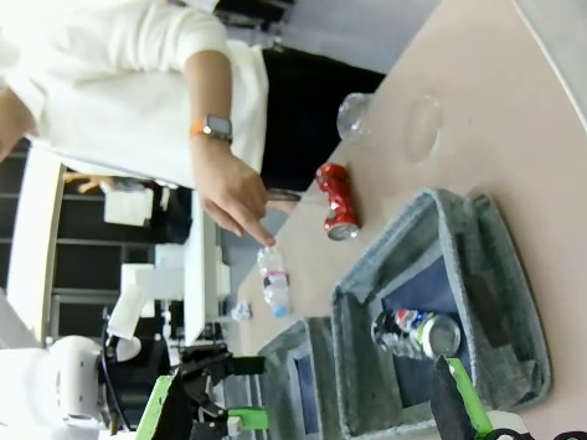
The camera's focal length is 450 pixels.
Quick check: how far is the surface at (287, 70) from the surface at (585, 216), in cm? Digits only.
70.3

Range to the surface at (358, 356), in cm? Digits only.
60.6

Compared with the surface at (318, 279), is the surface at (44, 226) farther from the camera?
Yes.

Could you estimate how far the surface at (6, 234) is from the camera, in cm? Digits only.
543.2

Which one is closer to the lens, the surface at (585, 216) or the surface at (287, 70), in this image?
surface at (585, 216)

